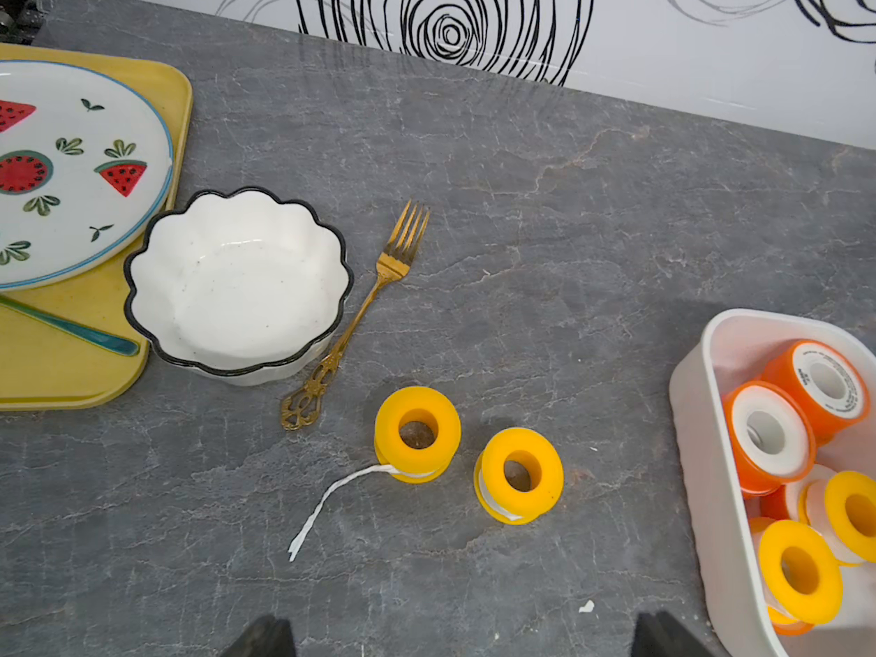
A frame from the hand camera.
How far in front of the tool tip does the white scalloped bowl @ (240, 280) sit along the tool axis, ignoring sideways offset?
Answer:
277 mm
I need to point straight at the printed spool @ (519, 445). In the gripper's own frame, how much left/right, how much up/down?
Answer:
40 mm to the right; 103 mm down
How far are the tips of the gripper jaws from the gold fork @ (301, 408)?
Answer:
256 mm
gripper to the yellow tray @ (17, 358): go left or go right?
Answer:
left
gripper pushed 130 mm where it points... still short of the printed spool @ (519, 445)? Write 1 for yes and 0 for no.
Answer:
1
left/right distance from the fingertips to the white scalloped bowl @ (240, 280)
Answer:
165 mm to the left
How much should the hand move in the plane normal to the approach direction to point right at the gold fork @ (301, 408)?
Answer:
111 mm to the left; 82 mm down
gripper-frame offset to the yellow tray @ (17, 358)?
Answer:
287 mm to the left; 44 mm down; 210 mm forward
